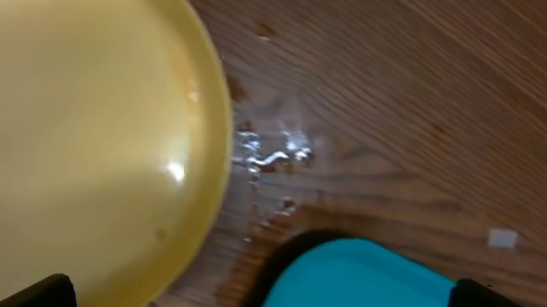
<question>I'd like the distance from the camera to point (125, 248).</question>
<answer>Approximately 18.5 cm.</answer>
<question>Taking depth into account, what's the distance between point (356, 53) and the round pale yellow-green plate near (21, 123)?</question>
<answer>Approximately 17.9 cm.</answer>
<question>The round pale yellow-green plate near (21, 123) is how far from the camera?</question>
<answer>Approximately 16.9 cm.</answer>
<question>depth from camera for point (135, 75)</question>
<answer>Approximately 18.2 cm.</answer>
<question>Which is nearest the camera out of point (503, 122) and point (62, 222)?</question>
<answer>Point (62, 222).</answer>
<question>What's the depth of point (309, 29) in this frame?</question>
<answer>Approximately 22.0 cm.</answer>
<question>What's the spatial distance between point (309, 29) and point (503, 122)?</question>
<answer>Approximately 15.7 cm.</answer>
